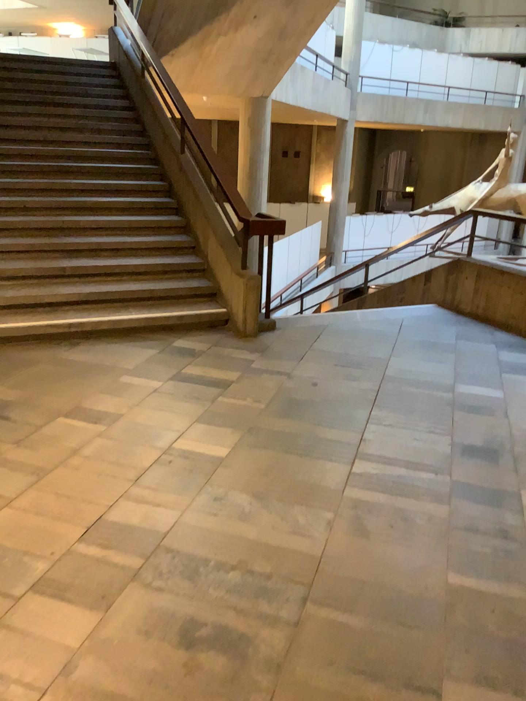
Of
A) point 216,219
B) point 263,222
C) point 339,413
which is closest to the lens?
point 339,413

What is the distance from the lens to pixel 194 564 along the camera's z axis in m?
2.14

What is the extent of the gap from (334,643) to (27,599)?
39.9 inches

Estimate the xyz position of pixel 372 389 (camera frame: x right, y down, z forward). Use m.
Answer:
(0.72, 0.30, 3.81)

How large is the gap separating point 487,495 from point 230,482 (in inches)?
46.1

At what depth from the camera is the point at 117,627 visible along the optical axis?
1851 mm

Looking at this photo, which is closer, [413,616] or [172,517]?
[413,616]

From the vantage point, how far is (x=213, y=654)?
69.6 inches

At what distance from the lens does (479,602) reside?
202cm

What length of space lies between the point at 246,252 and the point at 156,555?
9.72 feet

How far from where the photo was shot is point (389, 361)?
4.31 metres

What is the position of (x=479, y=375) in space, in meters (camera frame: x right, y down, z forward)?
(1.53, 0.23, 4.11)

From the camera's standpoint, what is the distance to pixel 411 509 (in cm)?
253

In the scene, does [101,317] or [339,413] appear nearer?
[339,413]

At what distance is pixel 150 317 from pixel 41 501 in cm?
237

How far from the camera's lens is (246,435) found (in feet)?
10.2

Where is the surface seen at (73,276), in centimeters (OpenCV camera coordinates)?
(-156, -55, 484)

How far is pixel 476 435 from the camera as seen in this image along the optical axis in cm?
322

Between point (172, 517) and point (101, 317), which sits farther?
point (101, 317)

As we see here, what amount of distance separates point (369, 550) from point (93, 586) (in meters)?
1.03

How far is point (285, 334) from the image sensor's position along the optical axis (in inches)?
186

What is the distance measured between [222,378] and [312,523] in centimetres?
160

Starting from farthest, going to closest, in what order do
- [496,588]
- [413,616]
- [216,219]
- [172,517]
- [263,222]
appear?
[216,219], [263,222], [172,517], [496,588], [413,616]
